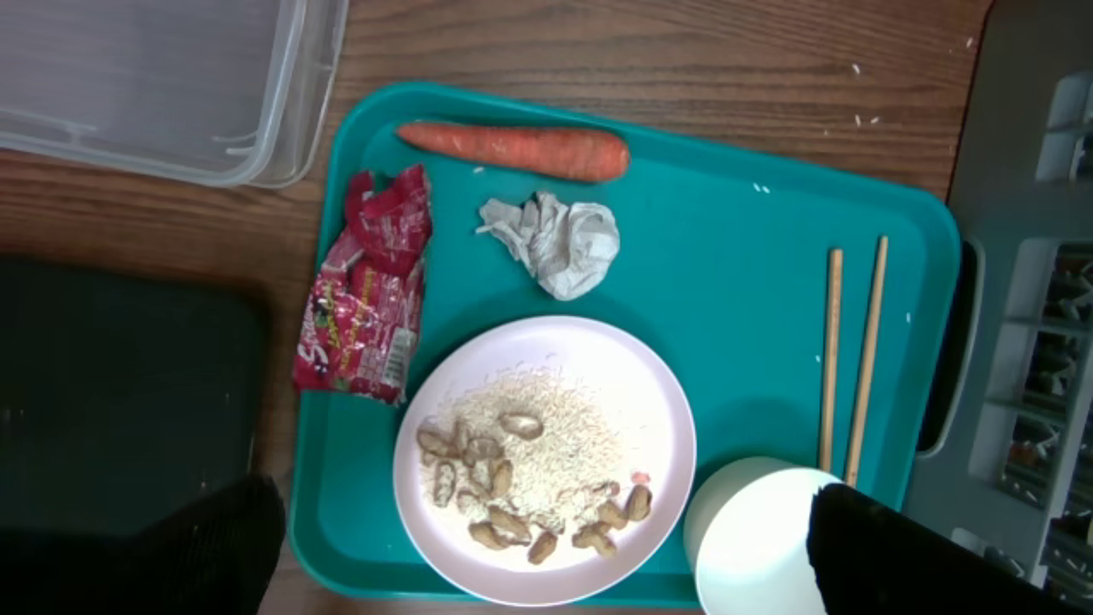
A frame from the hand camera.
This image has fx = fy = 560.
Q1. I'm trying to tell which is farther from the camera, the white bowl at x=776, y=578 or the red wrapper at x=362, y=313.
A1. The white bowl.

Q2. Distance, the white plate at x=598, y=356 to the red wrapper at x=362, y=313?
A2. 14.0 cm.

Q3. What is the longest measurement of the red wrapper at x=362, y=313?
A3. 11.2 cm.

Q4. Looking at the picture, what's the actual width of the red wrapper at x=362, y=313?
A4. 5.5 cm.

